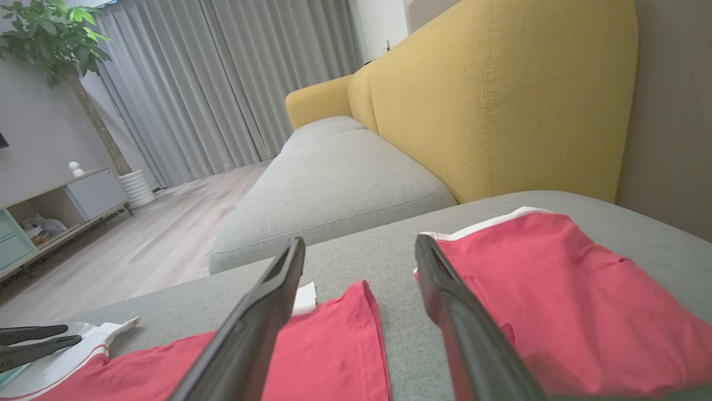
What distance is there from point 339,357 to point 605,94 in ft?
1.939

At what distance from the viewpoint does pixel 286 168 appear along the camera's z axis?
0.954 meters

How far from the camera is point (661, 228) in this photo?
267 mm

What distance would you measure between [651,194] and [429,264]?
670 mm

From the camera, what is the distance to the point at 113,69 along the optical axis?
9.679ft

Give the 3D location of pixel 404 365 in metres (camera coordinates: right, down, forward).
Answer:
(0.033, 0.100, 0.190)

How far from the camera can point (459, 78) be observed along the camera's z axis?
0.494 m

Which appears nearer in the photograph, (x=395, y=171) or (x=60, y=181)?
(x=395, y=171)

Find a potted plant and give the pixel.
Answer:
[50,38]

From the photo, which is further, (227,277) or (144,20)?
(144,20)

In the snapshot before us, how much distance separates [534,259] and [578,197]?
0.254m

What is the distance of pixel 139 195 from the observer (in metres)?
2.792

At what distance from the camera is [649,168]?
48.1cm

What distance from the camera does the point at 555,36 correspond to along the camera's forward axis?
1.332 ft

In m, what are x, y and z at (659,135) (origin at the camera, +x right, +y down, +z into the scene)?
(0.526, -0.151, 0.448)

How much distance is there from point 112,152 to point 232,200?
1601mm

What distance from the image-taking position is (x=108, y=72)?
295.3 centimetres

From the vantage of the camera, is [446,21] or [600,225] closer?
[600,225]
